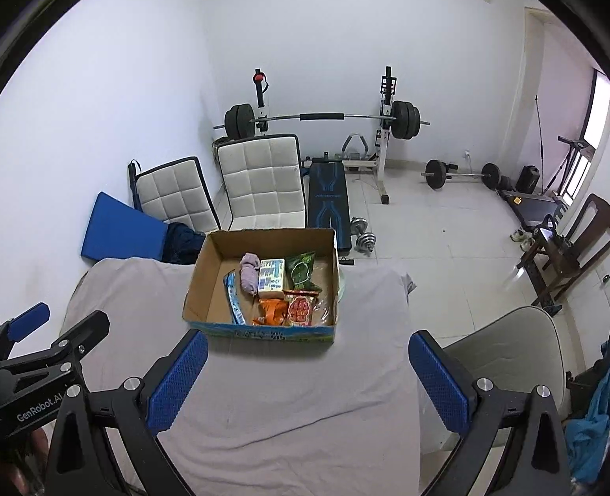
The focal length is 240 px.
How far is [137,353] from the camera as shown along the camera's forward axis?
0.51 metres

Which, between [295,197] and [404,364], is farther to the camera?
[295,197]

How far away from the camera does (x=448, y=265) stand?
1.51 metres

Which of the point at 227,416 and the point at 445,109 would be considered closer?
the point at 227,416

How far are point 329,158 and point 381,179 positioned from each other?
53.4 cm

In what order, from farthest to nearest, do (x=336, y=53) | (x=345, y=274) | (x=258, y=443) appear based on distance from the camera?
(x=336, y=53), (x=345, y=274), (x=258, y=443)

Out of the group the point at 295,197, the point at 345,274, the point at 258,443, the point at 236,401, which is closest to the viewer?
the point at 258,443

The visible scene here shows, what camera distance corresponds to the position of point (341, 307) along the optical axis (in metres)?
0.58

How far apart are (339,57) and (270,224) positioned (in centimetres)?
157.3

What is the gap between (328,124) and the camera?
199.2 cm

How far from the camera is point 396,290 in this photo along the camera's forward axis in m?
0.60

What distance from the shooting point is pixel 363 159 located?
2.21 m

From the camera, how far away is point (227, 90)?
1802 mm

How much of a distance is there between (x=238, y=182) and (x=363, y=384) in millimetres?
1064

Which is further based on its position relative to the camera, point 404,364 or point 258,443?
point 404,364

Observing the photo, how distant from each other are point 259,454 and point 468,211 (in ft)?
7.71

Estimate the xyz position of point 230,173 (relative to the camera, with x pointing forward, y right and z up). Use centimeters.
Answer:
(114.0, -37.4, 37.3)

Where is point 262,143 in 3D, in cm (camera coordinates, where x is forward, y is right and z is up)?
(106.3, -20.0, 49.4)

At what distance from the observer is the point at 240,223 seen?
50.57 inches

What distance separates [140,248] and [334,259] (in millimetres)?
913

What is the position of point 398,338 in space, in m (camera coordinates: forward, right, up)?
(0.516, 0.222, -0.212)

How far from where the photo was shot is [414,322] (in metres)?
1.27

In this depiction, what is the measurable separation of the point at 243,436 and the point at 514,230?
259.7cm
